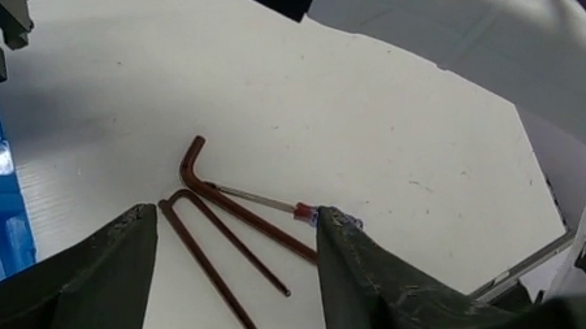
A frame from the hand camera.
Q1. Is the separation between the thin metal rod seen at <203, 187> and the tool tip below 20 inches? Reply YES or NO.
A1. YES.

